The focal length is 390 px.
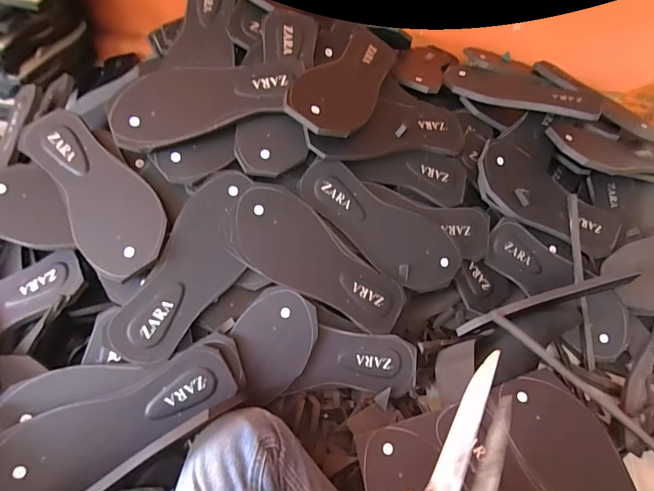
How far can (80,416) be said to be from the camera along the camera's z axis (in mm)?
440

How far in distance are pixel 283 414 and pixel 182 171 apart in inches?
13.13

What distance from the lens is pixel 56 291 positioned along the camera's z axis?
48.9 cm

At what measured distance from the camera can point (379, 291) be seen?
50.3 centimetres

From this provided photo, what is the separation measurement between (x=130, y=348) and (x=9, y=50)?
0.680m

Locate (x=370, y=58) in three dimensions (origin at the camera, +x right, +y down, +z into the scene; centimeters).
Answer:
(6.7, -28.0, 57.4)

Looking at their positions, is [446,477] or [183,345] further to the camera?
[183,345]

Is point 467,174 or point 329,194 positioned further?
point 467,174

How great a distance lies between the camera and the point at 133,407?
447mm

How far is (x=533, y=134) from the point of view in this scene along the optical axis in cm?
60.4

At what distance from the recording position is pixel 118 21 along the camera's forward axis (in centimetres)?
90.7

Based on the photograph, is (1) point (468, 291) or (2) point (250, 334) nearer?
(2) point (250, 334)

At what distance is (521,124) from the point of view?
60.9 cm

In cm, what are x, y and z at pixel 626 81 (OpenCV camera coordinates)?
(69.1, -37.9, 83.8)

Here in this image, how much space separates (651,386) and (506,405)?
0.225 meters

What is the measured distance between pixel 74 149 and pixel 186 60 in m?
0.184

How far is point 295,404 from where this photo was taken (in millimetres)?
493

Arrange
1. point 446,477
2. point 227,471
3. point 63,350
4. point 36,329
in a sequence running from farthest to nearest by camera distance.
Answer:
point 63,350
point 36,329
point 227,471
point 446,477

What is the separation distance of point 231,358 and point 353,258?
0.191 metres

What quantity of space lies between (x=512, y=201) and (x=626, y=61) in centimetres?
59.3

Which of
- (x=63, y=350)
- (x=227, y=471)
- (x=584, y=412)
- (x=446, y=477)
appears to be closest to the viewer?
(x=446, y=477)

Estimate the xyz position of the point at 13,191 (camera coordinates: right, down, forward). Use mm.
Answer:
(-384, -68, 506)

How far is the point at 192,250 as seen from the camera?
47.9 centimetres
